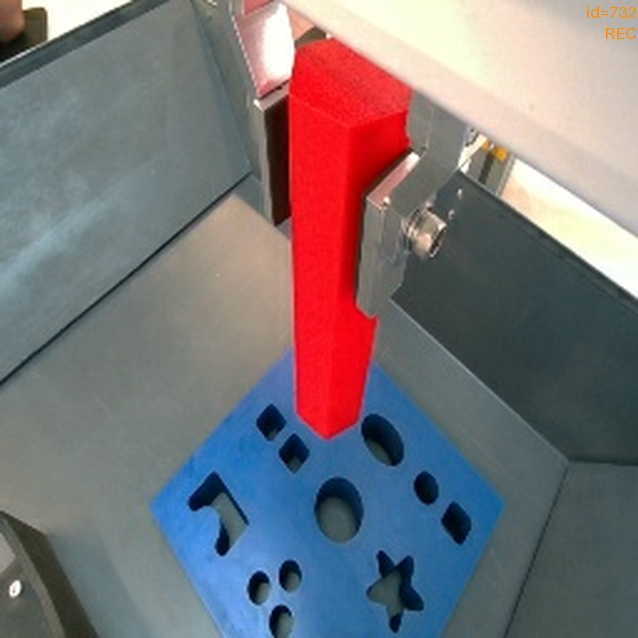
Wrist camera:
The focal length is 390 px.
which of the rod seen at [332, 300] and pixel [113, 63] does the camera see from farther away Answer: Pixel [113, 63].
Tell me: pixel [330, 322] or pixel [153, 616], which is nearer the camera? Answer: Pixel [330, 322].
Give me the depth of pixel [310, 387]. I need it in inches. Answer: Around 7.9 inches.
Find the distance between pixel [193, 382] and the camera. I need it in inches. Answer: Around 17.6 inches.
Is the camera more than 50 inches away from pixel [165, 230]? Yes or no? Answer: No.
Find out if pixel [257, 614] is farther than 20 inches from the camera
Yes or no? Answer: No.
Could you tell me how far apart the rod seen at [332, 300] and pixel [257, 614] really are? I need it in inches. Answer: Around 9.6 inches.
